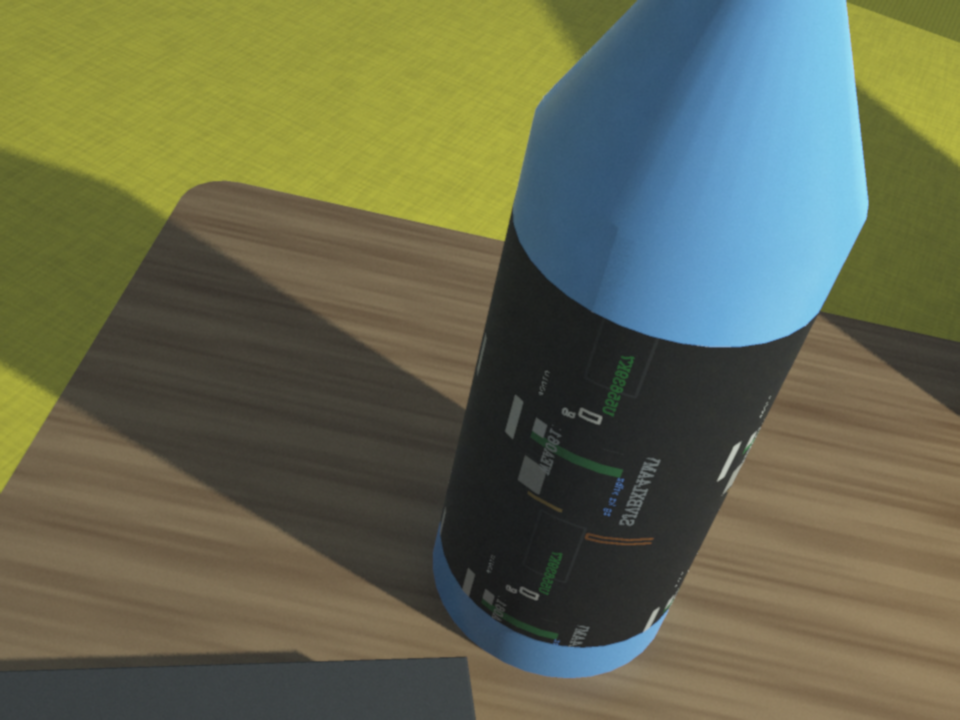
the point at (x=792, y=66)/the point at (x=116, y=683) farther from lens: The point at (x=116, y=683).
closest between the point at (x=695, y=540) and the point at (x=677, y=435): The point at (x=677, y=435).
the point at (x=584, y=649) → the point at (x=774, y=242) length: 13.0 cm.
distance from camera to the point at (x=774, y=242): 19.3 cm.
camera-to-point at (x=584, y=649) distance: 27.9 cm.
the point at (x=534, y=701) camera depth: 28.2 cm.
